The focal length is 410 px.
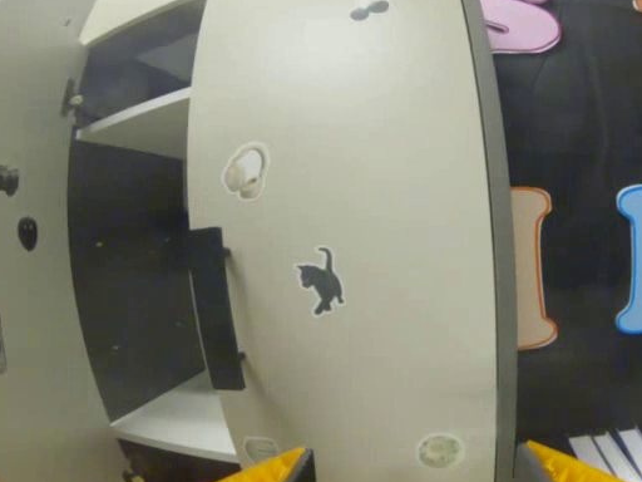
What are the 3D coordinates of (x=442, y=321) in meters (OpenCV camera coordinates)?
(0.089, 0.068, 0.283)

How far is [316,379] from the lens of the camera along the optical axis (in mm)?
310

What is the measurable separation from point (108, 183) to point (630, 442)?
859mm

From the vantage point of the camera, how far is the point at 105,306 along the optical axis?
0.496 metres

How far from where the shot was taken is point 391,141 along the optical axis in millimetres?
295

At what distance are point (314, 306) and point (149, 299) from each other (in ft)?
1.297

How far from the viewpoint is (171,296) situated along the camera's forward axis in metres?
0.652

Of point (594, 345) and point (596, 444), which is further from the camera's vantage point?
point (594, 345)

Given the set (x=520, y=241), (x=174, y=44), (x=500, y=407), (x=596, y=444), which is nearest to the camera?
(x=500, y=407)

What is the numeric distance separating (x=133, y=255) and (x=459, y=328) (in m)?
0.490

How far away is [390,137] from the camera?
11.62 inches

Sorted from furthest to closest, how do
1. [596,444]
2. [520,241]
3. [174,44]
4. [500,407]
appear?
[520,241] → [174,44] → [596,444] → [500,407]

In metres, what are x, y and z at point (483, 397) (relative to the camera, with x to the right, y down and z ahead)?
(0.123, 0.138, 0.275)

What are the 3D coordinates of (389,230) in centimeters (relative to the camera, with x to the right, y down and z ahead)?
(5.0, -0.9, 29.5)

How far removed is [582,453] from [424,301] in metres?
0.386

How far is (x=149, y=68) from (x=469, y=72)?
552 mm

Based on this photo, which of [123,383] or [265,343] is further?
[123,383]

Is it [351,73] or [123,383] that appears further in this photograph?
[123,383]

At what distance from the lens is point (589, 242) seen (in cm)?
58.9

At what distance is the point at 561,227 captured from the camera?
0.605m

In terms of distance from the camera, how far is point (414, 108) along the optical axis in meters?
0.291

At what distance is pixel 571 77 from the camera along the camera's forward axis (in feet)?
1.875
